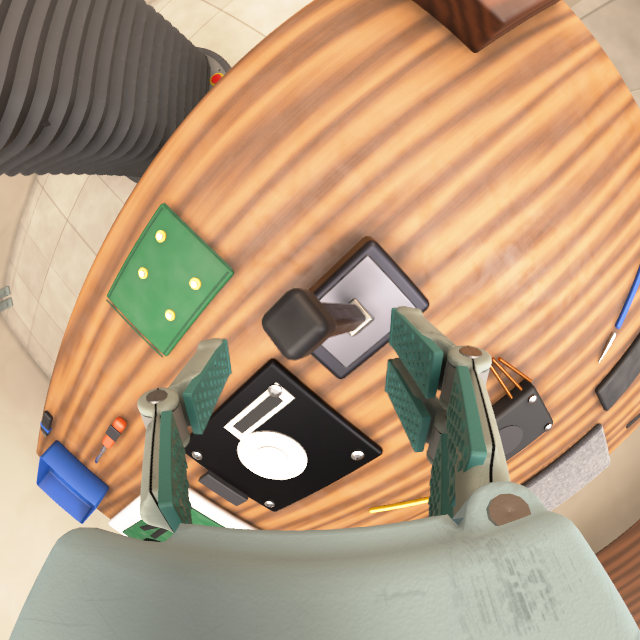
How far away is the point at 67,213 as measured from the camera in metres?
1.079

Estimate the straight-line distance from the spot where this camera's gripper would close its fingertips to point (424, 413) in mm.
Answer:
51

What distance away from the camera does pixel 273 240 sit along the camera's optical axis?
1.174 ft

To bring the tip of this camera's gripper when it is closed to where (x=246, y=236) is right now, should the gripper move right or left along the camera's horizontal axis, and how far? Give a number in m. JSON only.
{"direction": "left", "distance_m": 0.086}

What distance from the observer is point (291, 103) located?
295 millimetres

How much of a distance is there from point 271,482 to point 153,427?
0.490 metres

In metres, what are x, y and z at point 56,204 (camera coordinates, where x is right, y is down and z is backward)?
(-1.339, -0.587, -1.062)

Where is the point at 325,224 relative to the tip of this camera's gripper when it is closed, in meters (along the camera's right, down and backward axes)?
(0.011, -0.133, -0.219)

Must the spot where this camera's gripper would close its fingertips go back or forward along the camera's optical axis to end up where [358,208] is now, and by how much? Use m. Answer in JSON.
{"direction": "forward", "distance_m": 0.209}

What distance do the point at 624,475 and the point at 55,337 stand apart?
126.37 inches

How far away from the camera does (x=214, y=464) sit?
1.587 feet

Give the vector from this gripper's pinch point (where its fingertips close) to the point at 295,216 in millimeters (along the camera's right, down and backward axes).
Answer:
(-24, -143, -217)

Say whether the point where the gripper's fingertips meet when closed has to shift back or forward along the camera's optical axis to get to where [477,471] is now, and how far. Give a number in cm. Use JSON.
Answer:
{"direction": "back", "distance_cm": 8.0}

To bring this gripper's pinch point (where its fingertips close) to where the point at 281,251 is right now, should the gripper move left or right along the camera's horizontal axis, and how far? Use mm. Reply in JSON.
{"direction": "left", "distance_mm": 42}

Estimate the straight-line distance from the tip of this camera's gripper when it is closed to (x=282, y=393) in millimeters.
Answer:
297

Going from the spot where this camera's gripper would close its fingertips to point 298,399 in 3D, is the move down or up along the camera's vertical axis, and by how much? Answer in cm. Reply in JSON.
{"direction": "down", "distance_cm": 9.0}

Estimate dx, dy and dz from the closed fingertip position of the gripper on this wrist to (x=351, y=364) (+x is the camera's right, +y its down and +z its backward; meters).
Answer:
(0.040, 0.029, -0.211)

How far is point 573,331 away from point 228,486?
656 mm

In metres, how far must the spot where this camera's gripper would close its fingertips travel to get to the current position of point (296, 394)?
0.297

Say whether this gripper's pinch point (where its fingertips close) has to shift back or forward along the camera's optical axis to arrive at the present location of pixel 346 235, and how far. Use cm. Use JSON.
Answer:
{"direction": "forward", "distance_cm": 22.2}
